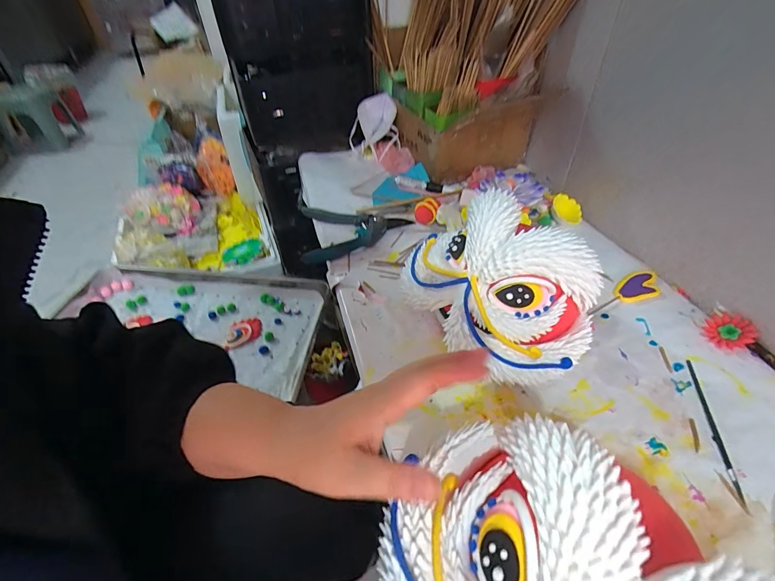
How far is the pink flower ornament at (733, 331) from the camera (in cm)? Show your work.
Edge pixels: (702, 325), (758, 338)
Actual size across the line of sight ~ 6.8 cm
Apparent size = sqrt((758 - 702)**2 + (338 - 325)**2) = 57 px
Focal length ~ 400 px
Distance from the camera = focal length * actual size / apparent size = 400 * 6.8 / 57 = 47.7 cm
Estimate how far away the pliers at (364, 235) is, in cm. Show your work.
Edge pixels: (302, 211), (413, 223)
Actual size across the line of sight ~ 17.8 cm
Apparent size = sqrt((413 - 302)**2 + (223 - 211)**2) = 112 px
Distance from the camera = focal length * actual size / apparent size = 400 * 17.8 / 112 = 63.6 cm
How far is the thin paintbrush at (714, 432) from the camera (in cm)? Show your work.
Edge pixels: (686, 361), (744, 506)
Actual size across the line of sight ~ 15.5 cm
Apparent size = sqrt((744 - 686)**2 + (506 - 361)**2) = 156 px
Distance from the camera = focal length * actual size / apparent size = 400 * 15.5 / 156 = 39.7 cm
